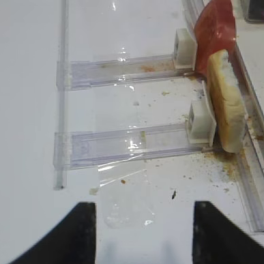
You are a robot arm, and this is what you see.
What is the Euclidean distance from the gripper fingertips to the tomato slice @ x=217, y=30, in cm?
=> 26.5 centimeters
